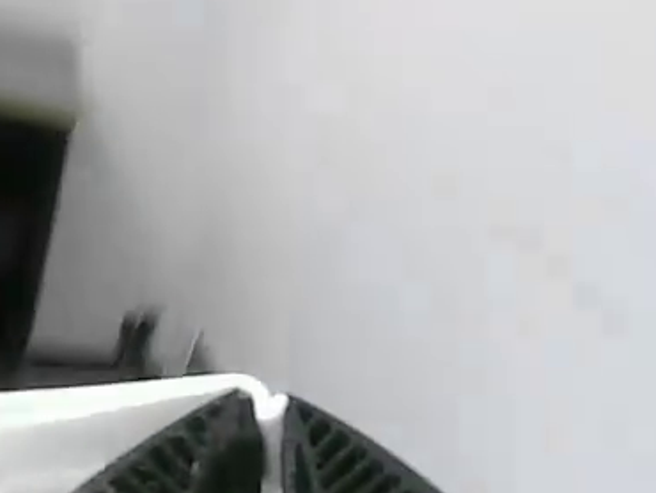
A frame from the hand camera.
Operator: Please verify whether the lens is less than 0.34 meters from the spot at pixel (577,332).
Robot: No
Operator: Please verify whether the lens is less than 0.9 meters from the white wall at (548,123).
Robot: Yes
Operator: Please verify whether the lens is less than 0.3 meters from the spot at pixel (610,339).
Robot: No
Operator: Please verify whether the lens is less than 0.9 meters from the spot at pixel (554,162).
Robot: Yes
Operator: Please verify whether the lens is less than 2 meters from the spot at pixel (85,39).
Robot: Yes
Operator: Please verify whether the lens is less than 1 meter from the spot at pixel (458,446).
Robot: Yes
